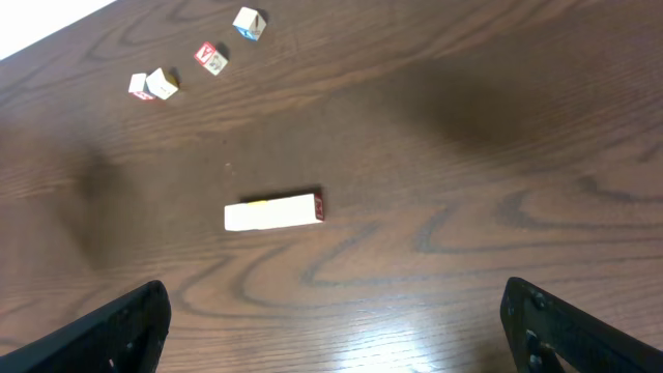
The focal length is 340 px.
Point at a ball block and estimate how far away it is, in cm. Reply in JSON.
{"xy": [162, 83], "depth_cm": 50.1}
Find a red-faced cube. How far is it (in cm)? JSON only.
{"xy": [210, 58], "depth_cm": 48.2}
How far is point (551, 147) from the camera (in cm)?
34.1
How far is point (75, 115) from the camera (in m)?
0.60
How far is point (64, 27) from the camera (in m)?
0.67
